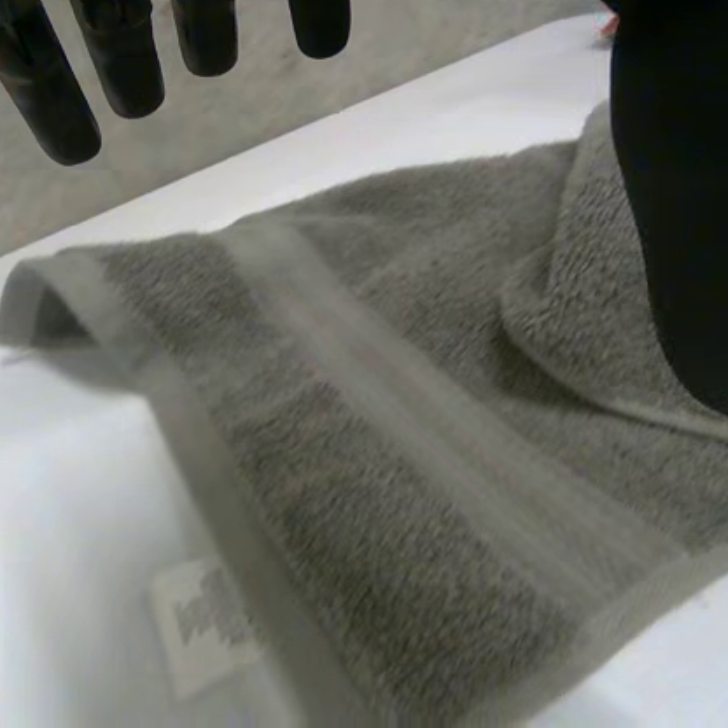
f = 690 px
**how wide would u say the small white label is
Roughly is fine. Reply in plain English.**
roughly 26 mm

**what depth is the small white label at
Roughly is fine. Reply in plain English.**
Roughly 209 mm.

